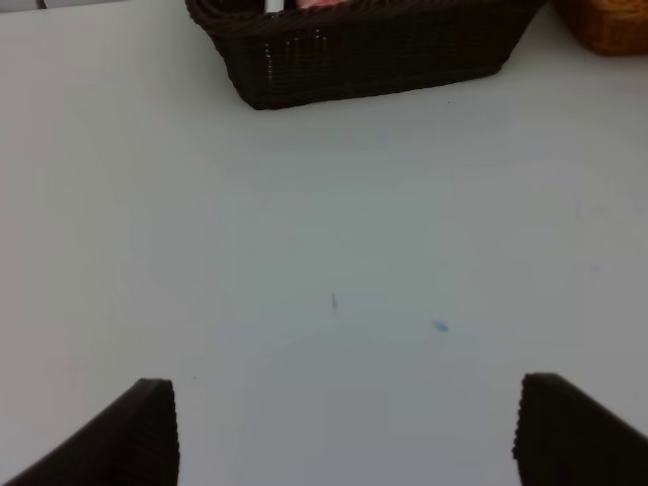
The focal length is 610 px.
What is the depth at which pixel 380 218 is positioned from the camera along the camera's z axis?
18.57 inches

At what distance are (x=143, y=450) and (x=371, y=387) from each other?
294 millimetres

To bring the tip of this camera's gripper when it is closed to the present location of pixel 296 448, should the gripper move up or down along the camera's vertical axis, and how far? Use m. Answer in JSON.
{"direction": "down", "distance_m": 0.088}

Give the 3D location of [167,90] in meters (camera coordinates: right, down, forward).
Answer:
(-0.146, -0.141, 0.558)

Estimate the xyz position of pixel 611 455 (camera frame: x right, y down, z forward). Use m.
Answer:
(0.040, 0.030, 0.089)

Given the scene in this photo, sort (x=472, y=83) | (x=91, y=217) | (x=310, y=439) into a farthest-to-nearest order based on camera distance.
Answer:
1. (x=472, y=83)
2. (x=91, y=217)
3. (x=310, y=439)

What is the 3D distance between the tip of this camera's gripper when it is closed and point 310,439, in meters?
0.26

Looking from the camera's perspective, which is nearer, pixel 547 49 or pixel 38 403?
pixel 38 403

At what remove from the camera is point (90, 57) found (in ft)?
1.92

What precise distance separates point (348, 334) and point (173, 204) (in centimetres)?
17.5

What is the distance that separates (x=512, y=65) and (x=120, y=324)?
426mm

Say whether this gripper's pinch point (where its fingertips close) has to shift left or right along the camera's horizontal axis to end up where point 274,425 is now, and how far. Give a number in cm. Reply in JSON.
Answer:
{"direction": "left", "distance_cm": 3.6}

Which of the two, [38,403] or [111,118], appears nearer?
[38,403]

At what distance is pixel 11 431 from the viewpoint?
364mm

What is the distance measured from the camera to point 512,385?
390 millimetres

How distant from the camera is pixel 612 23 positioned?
0.53m

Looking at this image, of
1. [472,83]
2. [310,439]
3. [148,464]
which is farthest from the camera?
[472,83]

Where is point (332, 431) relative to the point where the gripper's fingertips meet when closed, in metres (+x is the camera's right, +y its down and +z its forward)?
(-0.002, 0.081, 0.245)

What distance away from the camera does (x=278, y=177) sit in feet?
1.63

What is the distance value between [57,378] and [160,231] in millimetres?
126

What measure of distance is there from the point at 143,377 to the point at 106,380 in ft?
0.07

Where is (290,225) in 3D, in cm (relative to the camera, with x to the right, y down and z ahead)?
(-3.0, -1.6, 46.6)

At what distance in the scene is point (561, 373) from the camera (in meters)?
0.40

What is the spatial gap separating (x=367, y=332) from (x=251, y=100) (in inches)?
9.25

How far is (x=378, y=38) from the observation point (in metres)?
0.48

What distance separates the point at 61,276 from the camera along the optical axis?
0.43 meters

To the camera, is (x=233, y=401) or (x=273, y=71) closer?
(x=233, y=401)
